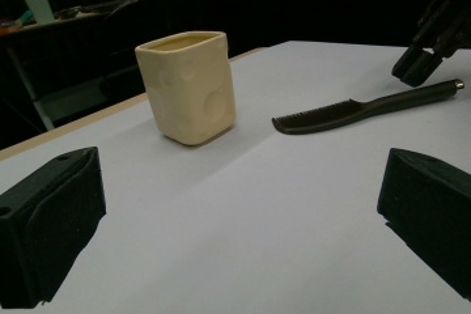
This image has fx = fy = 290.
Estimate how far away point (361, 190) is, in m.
0.236
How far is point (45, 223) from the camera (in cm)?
6.4
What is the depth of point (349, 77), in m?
0.456
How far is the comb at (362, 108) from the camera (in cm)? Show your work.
Actual span: about 23.6 cm
Edge pixels: (278, 129), (463, 84)
Span in the image = sqrt((463 - 278)^2 + (129 - 84)^2) = 190 px
Depth = focal length * actual span / span in the image = 290 * 23.6 / 190 = 36.0 cm
